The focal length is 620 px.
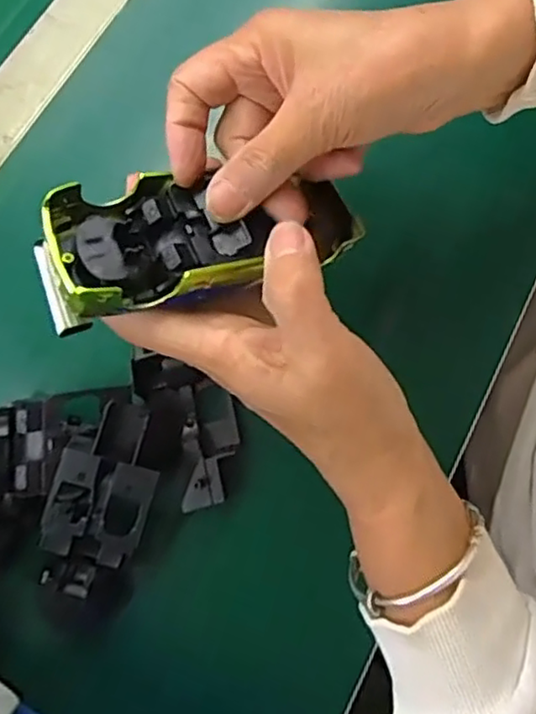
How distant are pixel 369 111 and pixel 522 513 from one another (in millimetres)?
265

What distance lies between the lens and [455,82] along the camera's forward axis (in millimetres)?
218

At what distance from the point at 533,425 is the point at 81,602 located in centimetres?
25.4

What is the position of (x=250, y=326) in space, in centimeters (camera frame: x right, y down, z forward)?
(-0.5, -1.7, 25.1)

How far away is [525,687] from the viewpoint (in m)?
0.280

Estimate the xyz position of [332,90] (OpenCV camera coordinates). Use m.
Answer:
(0.024, -0.101, 0.213)

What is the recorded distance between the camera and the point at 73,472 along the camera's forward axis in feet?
1.038

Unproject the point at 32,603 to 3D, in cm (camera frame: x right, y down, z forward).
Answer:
(-10.3, 9.9, 34.2)

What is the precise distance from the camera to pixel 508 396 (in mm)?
396

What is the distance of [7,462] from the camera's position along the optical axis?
1.072ft

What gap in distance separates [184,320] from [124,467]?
9.6 centimetres

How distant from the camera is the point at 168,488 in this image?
13.73 inches

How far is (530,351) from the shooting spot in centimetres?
39.0

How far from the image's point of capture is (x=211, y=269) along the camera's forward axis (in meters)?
0.241

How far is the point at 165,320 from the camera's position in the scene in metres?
0.252

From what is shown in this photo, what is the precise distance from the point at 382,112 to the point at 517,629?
0.707 ft
